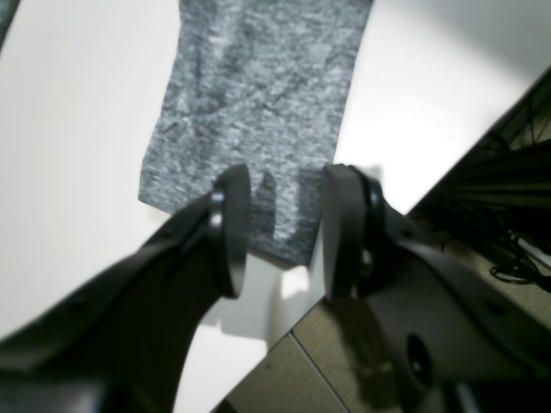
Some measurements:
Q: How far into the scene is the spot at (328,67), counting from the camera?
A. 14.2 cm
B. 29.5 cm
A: A. 14.2 cm
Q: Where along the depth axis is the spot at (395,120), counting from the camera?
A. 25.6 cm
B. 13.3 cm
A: B. 13.3 cm
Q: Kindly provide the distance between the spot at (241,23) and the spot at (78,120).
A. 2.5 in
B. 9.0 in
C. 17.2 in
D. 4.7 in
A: D. 4.7 in
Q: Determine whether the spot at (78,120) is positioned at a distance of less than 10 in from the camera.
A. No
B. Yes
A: B. Yes
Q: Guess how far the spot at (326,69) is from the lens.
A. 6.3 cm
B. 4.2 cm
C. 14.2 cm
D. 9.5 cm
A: C. 14.2 cm
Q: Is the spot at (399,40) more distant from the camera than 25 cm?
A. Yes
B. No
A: B. No
